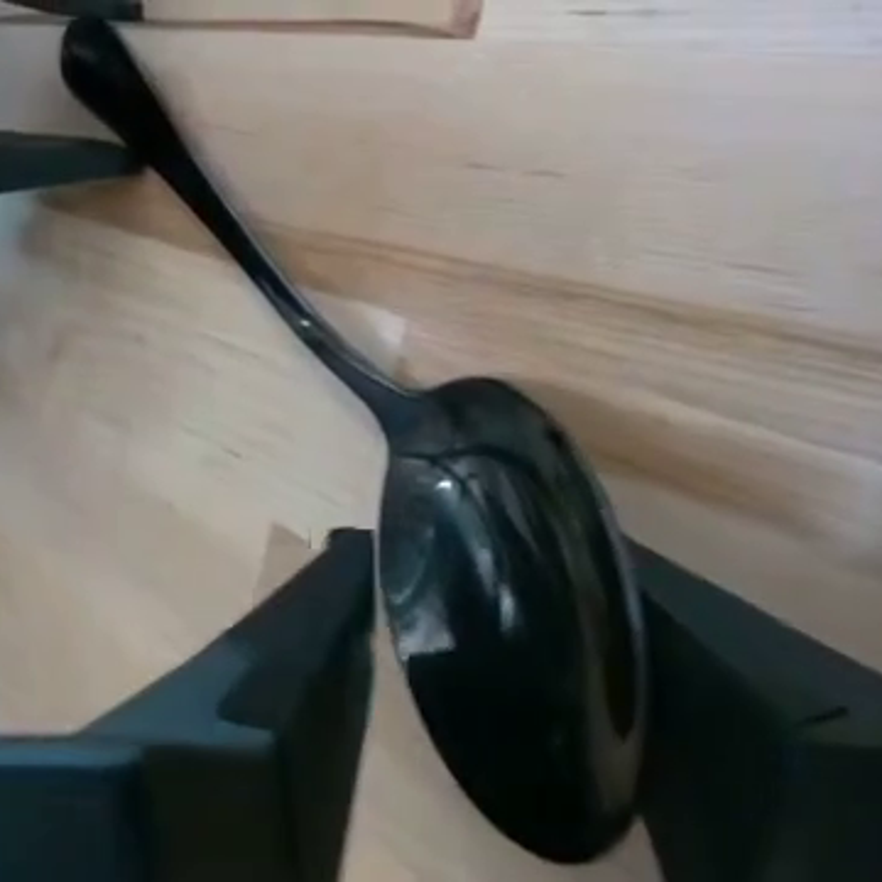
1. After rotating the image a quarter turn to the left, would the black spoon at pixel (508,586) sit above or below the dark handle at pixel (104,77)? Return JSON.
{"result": "above"}
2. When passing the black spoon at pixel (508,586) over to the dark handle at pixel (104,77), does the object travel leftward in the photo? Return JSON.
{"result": "yes"}
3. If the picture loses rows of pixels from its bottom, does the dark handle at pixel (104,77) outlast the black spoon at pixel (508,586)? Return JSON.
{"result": "yes"}
